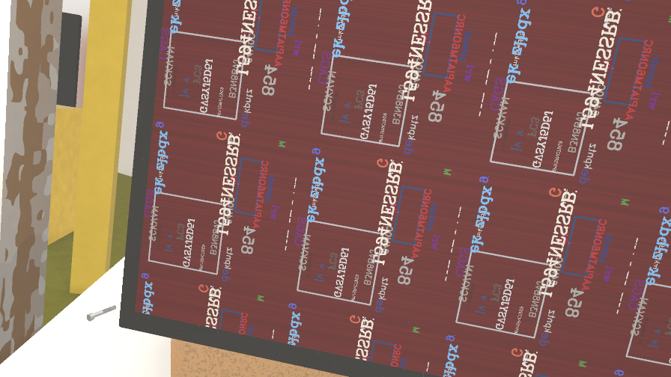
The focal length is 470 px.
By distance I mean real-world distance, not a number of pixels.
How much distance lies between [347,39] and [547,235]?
136mm

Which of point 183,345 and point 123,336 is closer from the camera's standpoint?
point 183,345

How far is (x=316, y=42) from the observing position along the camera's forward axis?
22.8 centimetres

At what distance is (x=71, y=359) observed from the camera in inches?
17.30

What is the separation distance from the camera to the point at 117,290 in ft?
1.96

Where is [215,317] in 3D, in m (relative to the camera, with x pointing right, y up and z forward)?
(-0.065, -0.070, 0.255)

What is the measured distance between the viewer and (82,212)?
2018 mm

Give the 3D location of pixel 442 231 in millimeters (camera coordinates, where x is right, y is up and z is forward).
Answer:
(53, -21, 233)

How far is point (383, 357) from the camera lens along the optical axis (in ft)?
0.81

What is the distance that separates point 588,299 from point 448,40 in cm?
14.3

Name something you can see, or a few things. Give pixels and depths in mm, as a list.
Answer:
- bolt (99, 313): 523 mm

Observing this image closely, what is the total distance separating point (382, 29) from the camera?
8.78 inches

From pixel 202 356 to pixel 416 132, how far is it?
0.21m

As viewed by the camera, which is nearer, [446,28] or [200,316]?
[446,28]

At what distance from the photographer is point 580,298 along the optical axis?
229 millimetres

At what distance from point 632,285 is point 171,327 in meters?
0.24

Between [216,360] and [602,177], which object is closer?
[602,177]

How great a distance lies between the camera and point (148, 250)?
254 millimetres
